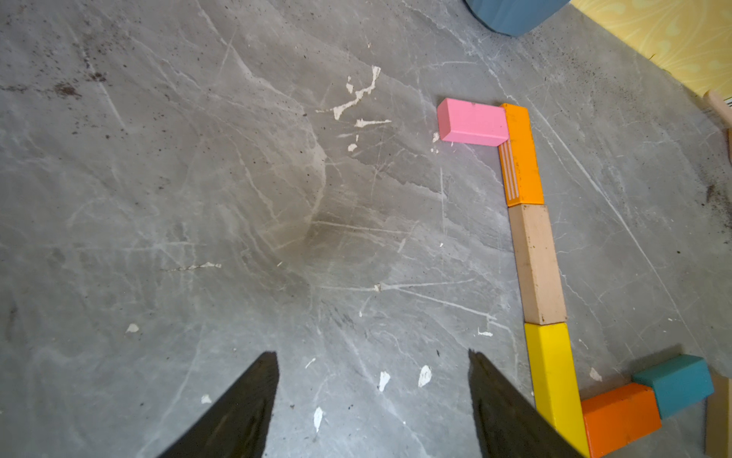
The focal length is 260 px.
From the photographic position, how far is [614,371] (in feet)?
0.746

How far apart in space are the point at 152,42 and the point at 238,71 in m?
0.049

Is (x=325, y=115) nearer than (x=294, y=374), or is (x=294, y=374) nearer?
(x=294, y=374)

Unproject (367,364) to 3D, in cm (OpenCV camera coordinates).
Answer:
(-0.1, 8.4, 16.1)

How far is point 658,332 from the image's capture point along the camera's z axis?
0.255m

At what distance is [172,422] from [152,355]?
32 millimetres

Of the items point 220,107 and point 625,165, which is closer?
point 220,107

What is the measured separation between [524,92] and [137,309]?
1.146 ft

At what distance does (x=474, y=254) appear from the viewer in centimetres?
20.3

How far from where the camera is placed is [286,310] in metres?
0.152

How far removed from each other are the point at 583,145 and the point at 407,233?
238 millimetres

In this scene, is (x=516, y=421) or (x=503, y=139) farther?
(x=503, y=139)

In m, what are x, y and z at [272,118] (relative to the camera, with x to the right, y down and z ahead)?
(-0.064, -0.065, 0.172)

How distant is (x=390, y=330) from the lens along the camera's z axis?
0.170m

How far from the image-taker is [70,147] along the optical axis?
134 millimetres

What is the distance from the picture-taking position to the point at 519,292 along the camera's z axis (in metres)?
0.210

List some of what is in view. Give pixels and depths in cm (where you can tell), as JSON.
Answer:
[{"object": "pink wooden block", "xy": [474, 121], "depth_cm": 21.0}, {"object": "yellow wooden block", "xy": [553, 380], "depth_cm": 18.7}, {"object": "blue wooden block", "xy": [675, 384]}, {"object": "plain tan neck block", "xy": [536, 254], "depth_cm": 20.5}, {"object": "grey marble-patterned tabletop", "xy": [198, 198], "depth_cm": 14.9}, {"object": "light orange wooden block", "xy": [522, 154], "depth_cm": 22.2}]

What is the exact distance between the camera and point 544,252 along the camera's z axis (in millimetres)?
208
